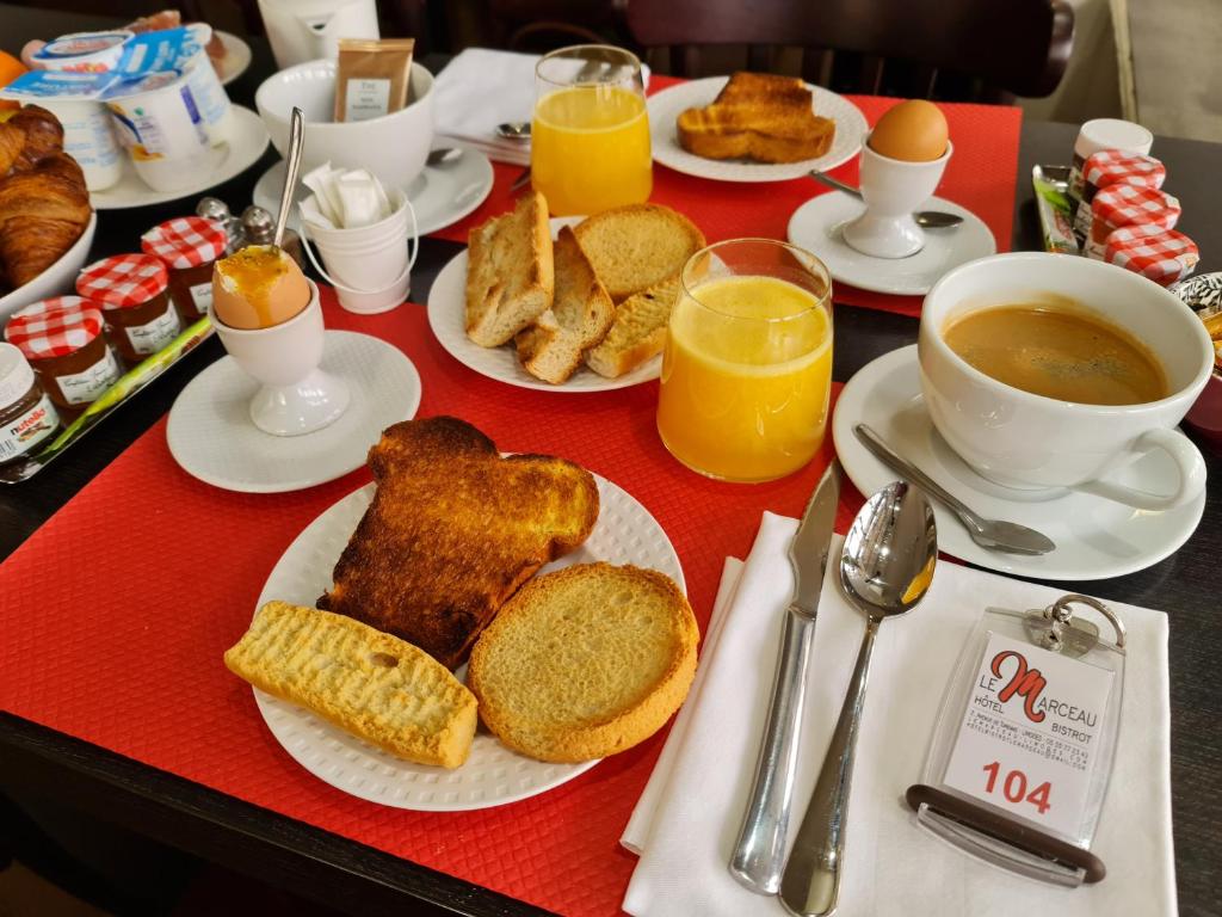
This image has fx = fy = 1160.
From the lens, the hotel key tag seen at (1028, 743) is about 0.43 meters away.
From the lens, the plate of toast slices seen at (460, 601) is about 0.50 meters away.
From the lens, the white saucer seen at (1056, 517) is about 0.52 meters away.
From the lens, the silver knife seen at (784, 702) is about 0.46 meters away.
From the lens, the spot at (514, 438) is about 0.61 meters away.
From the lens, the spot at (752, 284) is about 0.58 meters away.
